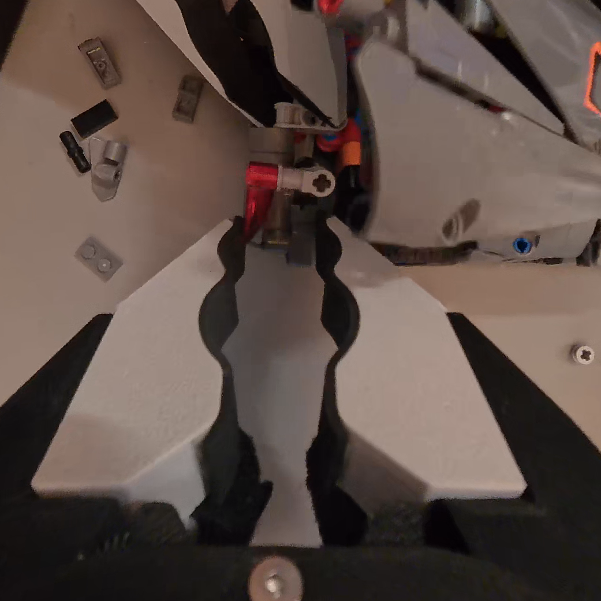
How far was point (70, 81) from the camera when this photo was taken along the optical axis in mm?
172

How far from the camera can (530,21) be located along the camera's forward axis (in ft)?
0.249

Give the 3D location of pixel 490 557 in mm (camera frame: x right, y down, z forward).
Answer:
(22, 30, 59)

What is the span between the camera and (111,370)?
80mm

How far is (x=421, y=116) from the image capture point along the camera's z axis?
0.070 meters

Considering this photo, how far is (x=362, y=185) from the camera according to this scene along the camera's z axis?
0.448 ft

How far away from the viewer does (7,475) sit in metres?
0.064

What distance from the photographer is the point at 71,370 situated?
7.9 centimetres

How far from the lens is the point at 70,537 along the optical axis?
58mm

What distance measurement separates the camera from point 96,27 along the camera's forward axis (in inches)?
6.76

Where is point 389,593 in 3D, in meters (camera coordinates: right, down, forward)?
(0.009, 0.030, 0.052)

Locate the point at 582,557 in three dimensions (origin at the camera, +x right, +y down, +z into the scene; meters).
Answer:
(0.033, 0.030, 0.060)
